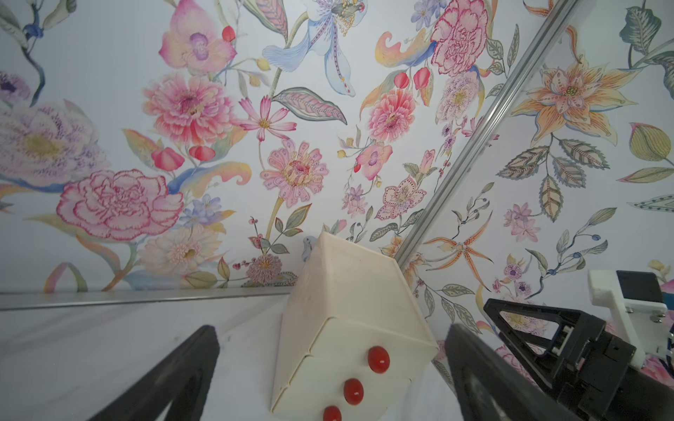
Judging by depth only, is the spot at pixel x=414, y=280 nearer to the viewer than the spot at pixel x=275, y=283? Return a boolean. false
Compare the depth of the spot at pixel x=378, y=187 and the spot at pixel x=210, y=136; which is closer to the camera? The spot at pixel x=210, y=136 is closest.
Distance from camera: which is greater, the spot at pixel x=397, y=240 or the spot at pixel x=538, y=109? My answer is the spot at pixel x=397, y=240.
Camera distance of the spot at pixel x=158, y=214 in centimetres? Looks like 42.5 centimetres.
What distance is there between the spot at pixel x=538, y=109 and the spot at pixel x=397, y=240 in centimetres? I get 50.6 centimetres.
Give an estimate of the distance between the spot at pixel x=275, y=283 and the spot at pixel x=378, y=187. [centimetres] About 37.5 centimetres apart.
